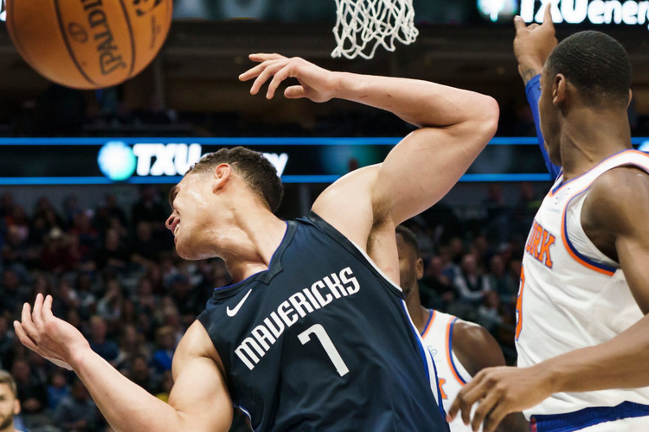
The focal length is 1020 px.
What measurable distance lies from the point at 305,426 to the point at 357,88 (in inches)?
34.9

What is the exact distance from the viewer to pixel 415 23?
12.9 m

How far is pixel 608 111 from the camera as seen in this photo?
2.56 meters

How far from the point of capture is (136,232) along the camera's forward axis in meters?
12.9

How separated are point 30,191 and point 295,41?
15.0 feet

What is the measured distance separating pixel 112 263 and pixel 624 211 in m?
10.4

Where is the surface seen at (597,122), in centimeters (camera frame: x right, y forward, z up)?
(68, 256, 23)

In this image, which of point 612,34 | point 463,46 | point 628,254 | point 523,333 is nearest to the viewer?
point 628,254

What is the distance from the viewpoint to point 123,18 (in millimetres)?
2913

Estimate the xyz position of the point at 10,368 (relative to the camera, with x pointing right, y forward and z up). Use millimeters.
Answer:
(-3068, 9912, -1488)

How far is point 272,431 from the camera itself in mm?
2362

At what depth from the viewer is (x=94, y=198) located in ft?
50.6

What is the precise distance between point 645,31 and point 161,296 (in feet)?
22.9

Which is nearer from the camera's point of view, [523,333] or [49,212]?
[523,333]

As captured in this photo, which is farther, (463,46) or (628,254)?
(463,46)

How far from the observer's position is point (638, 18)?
13.0 m

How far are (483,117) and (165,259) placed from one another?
9.94 metres

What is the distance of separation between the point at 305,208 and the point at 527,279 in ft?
43.2

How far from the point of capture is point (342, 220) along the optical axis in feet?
8.29

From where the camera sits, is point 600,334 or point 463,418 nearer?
point 463,418

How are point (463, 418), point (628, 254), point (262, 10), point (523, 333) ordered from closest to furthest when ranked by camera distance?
point (463, 418) → point (628, 254) → point (523, 333) → point (262, 10)

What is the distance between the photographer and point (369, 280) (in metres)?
2.45

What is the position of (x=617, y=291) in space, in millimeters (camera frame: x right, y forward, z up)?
(689, 2416, -178)
